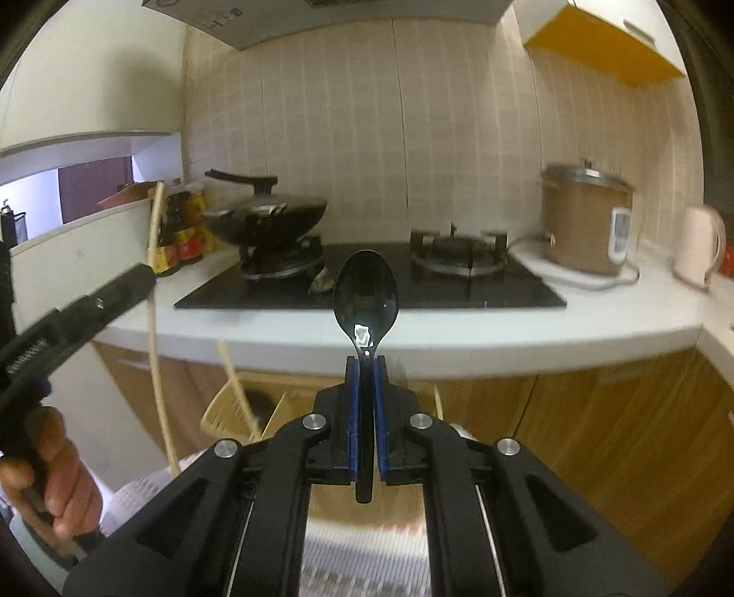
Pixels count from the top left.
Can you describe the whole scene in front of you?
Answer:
I'm looking at a kitchen with a white counter, wooden cabinet doors and a tiled wall. A black gas stove sits on the counter with a lidded pan on one burner, and there are bottles to the left and a large cooker to the right. Closer to me, my gripper holds a dark spoon near a tan container, and a hand is holding another gripper on the left.
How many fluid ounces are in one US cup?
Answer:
There are 8 US fluid ounces in one US cup.
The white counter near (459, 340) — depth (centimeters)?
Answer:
33.6 centimetres.
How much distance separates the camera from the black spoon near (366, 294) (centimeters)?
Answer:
12.9 centimetres.
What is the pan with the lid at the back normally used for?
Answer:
Cooking food
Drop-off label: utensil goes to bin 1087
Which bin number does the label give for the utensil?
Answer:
Bin 1087
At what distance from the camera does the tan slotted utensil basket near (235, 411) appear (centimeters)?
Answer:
23.2 centimetres.
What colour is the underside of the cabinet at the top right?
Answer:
Yellow-orange
